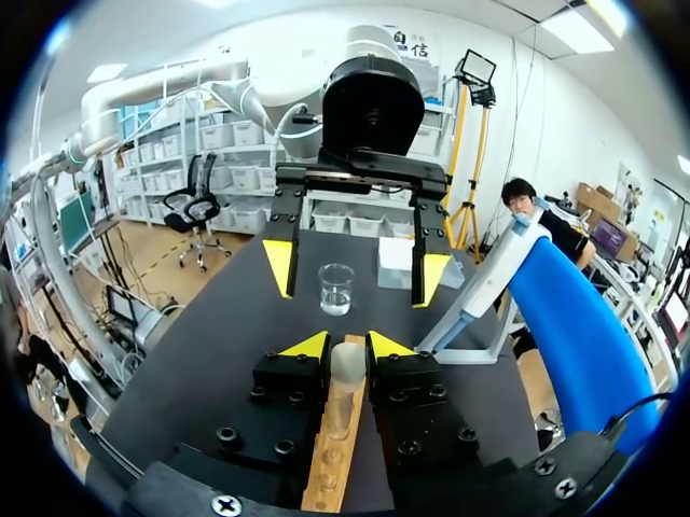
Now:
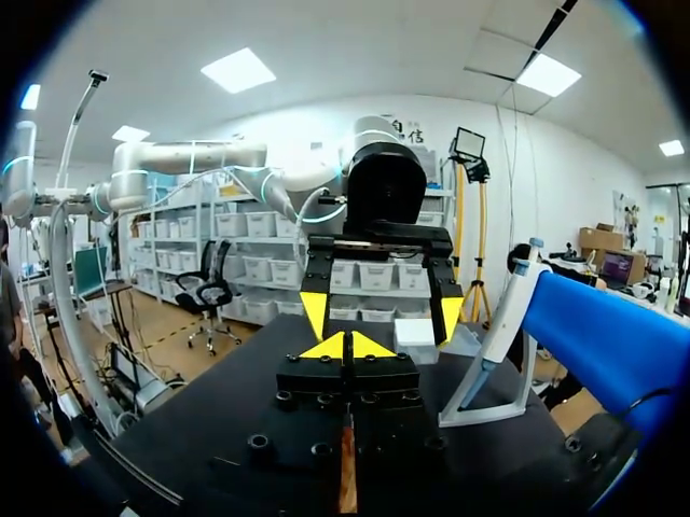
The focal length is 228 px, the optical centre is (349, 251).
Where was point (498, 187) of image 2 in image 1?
[502, 117]
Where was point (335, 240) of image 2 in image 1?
[308, 171]
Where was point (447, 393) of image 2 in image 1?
[425, 325]
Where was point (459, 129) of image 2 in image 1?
[469, 51]
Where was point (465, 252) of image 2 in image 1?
[459, 172]
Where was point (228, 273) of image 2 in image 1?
[215, 184]
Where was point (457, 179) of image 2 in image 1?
[460, 98]
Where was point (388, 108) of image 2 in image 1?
[392, 18]
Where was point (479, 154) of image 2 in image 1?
[487, 79]
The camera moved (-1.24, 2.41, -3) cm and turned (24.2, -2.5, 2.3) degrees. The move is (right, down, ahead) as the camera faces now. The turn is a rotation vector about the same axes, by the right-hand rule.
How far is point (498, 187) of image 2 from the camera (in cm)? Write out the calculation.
In image 1: (502, 117)
Lens distortion: too large to triangulate
Depth by eye ~ 202.7 cm
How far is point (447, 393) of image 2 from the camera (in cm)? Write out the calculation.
In image 1: (425, 325)
Lens distortion: too large to triangulate
Depth by eye ~ 34.2 cm
